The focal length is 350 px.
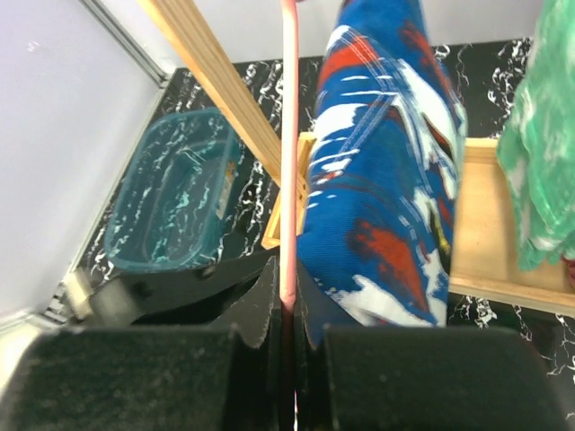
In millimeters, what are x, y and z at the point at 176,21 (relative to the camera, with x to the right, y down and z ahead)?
(-111, -193, 339)

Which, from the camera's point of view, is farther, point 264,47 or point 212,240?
point 264,47

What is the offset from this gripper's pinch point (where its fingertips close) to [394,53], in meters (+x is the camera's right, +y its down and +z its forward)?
(0.068, -0.125, 0.073)

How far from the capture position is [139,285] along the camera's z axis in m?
0.136

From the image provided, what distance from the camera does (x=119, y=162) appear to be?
3.124ft

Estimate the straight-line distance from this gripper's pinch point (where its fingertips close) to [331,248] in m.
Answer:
0.028

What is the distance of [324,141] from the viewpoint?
0.201m

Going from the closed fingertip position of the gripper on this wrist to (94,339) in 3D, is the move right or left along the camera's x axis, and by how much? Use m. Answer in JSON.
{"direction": "left", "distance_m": 0.017}

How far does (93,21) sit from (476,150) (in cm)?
93.3

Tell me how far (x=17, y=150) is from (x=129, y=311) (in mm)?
861

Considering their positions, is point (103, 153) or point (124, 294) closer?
point (124, 294)

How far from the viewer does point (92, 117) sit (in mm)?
908

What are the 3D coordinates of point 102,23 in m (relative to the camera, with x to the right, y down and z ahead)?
(-0.482, -0.501, 0.891)

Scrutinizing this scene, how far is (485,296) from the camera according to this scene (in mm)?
490

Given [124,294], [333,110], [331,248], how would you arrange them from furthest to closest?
[333,110] > [331,248] > [124,294]

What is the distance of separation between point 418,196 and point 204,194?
2.066ft

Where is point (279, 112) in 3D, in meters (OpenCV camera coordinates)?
(-0.025, -0.242, 0.797)

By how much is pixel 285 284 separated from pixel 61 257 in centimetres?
97.7

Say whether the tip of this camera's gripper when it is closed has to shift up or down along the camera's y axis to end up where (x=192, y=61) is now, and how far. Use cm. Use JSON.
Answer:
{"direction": "up", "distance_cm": 18.6}

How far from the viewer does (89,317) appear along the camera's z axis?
13.3 cm

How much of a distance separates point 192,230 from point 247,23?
489mm

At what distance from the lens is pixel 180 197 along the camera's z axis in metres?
0.797

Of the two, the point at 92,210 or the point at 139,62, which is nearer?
the point at 92,210

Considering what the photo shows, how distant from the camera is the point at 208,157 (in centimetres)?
81.8

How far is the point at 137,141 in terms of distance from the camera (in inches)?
37.87

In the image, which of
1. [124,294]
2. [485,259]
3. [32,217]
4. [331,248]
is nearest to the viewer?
[124,294]

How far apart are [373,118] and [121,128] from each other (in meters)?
0.969
